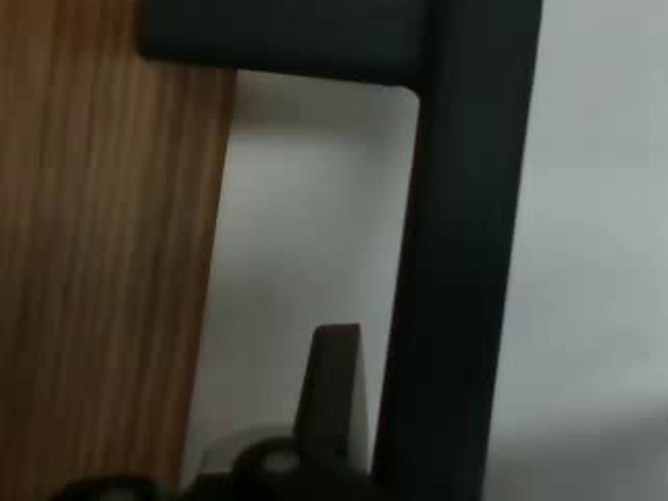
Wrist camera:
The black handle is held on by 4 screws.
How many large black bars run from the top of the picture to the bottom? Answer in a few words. Just one
If you measured straight from point (281, 34) to the black handle seen at (465, 163) with a ruler, what would you get? 32 mm
Under 100 mm from the camera, the black handle seen at (465, 163)? Answer yes or no. no
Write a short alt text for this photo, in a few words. Black handle beside a wood-grain surface
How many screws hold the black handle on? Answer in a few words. 4 screws
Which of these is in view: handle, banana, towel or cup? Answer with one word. Handle
